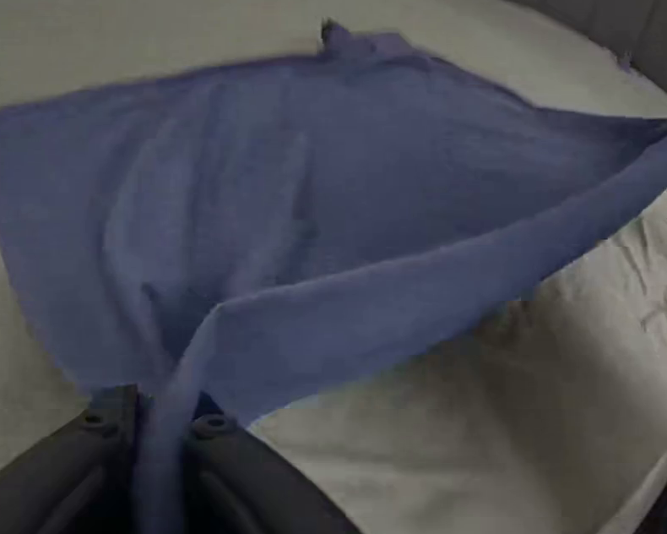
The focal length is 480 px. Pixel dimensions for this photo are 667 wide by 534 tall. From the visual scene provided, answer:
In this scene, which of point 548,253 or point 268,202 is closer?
point 548,253

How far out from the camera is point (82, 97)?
0.40 meters

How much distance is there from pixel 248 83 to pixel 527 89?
48.9 cm

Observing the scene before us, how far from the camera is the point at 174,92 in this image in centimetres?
42.6

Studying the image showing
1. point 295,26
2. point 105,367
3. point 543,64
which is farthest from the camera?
point 543,64

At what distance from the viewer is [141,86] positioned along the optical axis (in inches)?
16.89

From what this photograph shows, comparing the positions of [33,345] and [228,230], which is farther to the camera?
[228,230]

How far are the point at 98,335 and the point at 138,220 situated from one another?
9.1cm

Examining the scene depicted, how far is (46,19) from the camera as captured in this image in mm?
556

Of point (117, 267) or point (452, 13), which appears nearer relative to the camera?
point (117, 267)

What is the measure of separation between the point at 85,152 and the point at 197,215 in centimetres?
11.8

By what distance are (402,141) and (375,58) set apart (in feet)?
0.64

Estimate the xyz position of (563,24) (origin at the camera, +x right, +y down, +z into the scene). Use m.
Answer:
(0.645, -0.568, 1.087)

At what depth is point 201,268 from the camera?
0.922 feet

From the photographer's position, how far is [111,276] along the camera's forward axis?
0.26m

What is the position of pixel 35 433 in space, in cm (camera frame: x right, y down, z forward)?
(-14.0, 9.0, 19.9)

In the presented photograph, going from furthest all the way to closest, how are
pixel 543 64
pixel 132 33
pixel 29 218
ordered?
1. pixel 543 64
2. pixel 132 33
3. pixel 29 218

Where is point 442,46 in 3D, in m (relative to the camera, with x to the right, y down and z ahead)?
(0.211, -0.364, 0.777)

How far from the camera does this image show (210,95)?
1.425 ft

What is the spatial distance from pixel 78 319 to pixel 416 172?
0.999 feet

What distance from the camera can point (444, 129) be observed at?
0.50 m

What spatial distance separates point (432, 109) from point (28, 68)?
46.9 cm

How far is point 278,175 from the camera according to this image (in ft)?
1.20
